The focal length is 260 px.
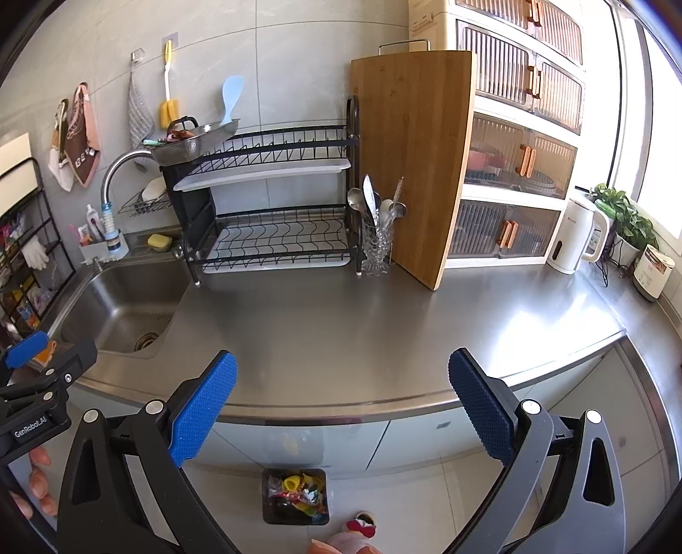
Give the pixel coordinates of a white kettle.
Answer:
(576, 237)

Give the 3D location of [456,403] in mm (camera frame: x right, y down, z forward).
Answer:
(188, 199, 360)

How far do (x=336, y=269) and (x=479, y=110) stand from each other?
1.581ft

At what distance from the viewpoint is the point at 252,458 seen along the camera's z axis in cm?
61.7

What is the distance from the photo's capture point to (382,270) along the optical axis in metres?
0.606

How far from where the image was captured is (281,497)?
0.589 meters

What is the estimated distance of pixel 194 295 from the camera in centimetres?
55.2

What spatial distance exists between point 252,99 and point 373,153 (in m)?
0.354

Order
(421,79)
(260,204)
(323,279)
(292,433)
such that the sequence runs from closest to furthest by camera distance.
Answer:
(421,79) < (292,433) < (323,279) < (260,204)

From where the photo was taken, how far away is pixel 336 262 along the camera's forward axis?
1.954ft

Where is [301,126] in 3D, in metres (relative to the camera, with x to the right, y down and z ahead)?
(-0.104, -0.407, 0.602)

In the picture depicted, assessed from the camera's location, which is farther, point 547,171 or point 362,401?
point 547,171

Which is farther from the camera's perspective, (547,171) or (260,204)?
(260,204)

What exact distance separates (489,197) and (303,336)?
19.60 inches

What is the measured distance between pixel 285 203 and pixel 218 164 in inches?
10.12

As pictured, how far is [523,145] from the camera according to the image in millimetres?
421

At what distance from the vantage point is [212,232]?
70.1cm

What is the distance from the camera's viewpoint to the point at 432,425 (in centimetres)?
48.5
